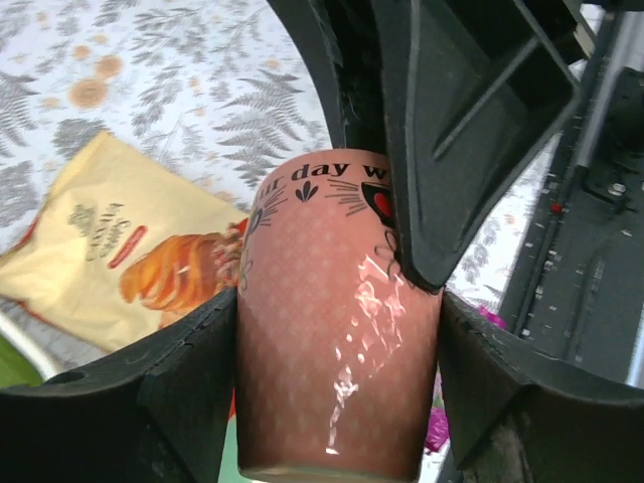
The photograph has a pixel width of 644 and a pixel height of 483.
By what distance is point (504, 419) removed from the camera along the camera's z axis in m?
0.08

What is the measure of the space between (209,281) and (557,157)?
0.43 metres

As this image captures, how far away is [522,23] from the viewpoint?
122 mm

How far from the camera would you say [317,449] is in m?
0.09

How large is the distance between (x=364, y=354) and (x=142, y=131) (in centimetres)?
47.4

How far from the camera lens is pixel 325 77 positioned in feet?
0.48

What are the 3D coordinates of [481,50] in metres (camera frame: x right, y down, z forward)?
(0.050, -0.059, 0.132)

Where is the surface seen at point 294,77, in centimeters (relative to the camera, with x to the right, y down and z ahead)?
(-3.3, -19.9, 52.9)

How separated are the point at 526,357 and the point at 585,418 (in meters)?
0.04

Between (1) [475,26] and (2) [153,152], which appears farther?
(2) [153,152]

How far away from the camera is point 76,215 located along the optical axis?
1.446 ft

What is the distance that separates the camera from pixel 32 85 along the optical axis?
508 millimetres

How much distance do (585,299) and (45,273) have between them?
1.833 ft

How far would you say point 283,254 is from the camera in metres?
0.12

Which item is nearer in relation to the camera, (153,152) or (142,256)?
(142,256)

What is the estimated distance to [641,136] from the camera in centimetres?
47.3

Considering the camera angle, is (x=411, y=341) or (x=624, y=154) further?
(x=624, y=154)
